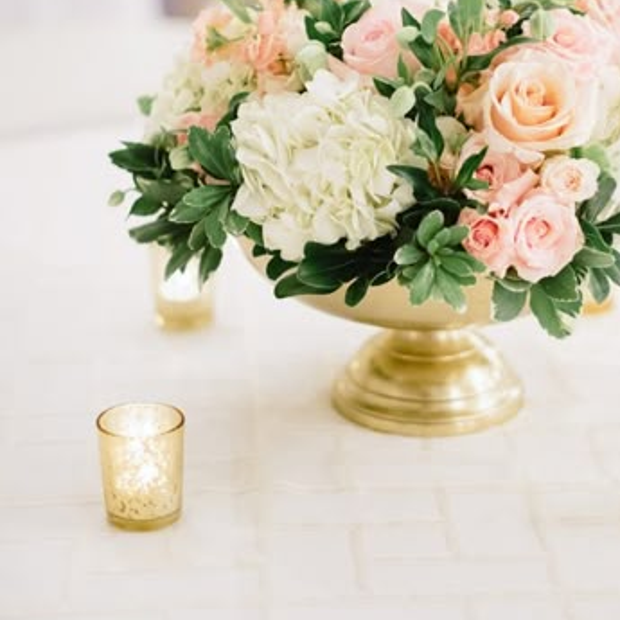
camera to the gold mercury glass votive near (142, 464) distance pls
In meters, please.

1.385 meters from the camera.

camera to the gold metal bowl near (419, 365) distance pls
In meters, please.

1.531 meters from the camera.

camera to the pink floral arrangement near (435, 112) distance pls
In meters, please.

1.410 meters from the camera.

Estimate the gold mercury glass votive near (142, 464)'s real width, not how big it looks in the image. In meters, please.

It's about 0.045 meters across.

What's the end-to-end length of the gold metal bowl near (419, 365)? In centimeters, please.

close to 19.4 centimeters

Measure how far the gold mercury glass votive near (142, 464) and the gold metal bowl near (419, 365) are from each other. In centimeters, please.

About 21.4 centimeters apart.

